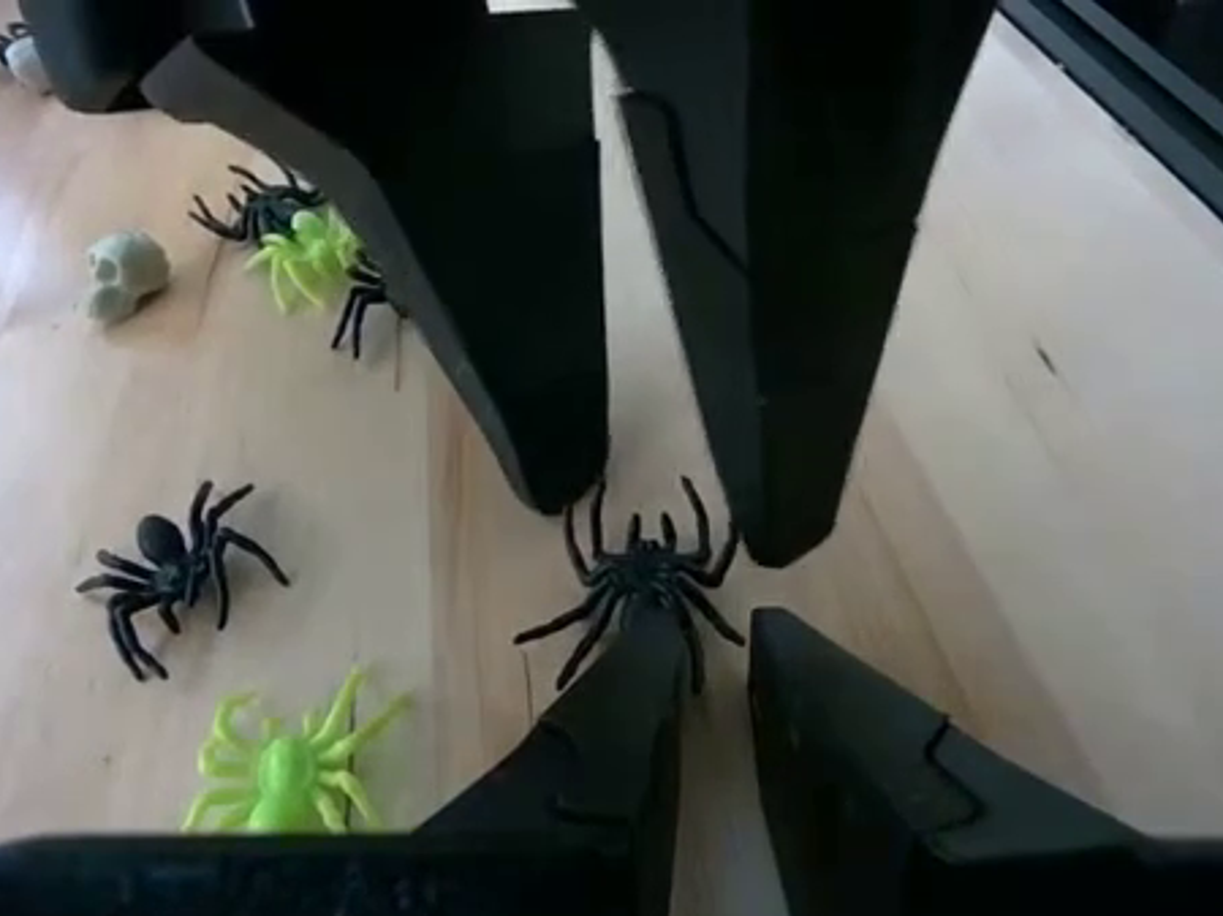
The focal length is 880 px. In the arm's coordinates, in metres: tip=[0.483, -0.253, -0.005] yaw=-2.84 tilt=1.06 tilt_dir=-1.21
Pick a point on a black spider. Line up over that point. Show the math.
Black spider: at (642, 577)
Spot straight below the gripper: (717, 663)
Offset right in the image ≈ -0.009 m
Offset up in the image ≈ 0.013 m
Image right, in the arm's axes = (cos(yaw), sin(yaw)) = (cos(-2.84), sin(-2.84)) = (-0.955, -0.297)
Image up, in the arm's axes = (-sin(yaw), cos(yaw)) = (0.297, -0.955)
Move = offset right × image right + offset up × image up = -0.009 × (-0.955, -0.297) + 0.013 × (0.297, -0.955) = (0.012, -0.010) m
New position = tip + move = (0.483, -0.253) + (0.012, -0.010) = (0.495, -0.263) m
Length of the move = √(0.012² + (-0.010)²) = 0.016 m
Lined up before the move (within 0.02 m)? 0.016 < 0.02, so yes
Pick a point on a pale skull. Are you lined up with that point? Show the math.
Pale skull: at (126, 267)
Spot straight below the gripper: (717, 663)
Offset right in the image ≈ -0.110 m
Offset up in the image ≈ 0.090 m
Image right, in the arm's axes = (cos(yaw), sin(yaw)) = (cos(-2.84), sin(-2.84)) = (-0.955, -0.297)
Image up, in the arm's axes = (-sin(yaw), cos(yaw)) = (0.297, -0.955)
Move = offset right × image right + offset up × image up = -0.110 × (-0.955, -0.297) + 0.090 × (0.297, -0.955) = (0.132, -0.053) m
New position = tip + move = (0.483, -0.253) + (0.132, -0.053) = (0.615, -0.306) m
Length of the move = √(0.132² + (-0.053)²) = 0.142 m
Lined up (within 0.02 m)? 0.142 ≥ 0.02, so no
